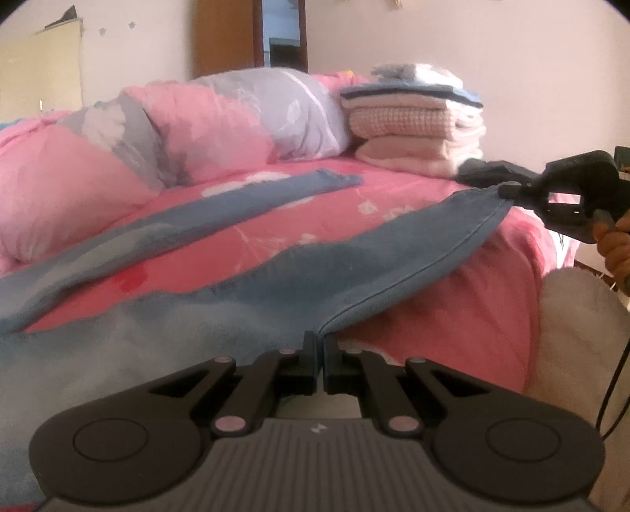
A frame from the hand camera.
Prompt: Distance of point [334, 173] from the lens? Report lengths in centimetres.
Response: 58.7 centimetres

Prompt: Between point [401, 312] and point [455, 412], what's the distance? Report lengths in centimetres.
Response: 15.7 centimetres

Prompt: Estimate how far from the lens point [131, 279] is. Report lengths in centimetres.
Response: 28.6 centimetres

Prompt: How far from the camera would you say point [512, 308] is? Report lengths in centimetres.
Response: 21.2 centimetres

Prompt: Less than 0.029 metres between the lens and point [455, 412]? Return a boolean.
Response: False

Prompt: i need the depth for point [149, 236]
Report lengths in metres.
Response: 0.360 metres

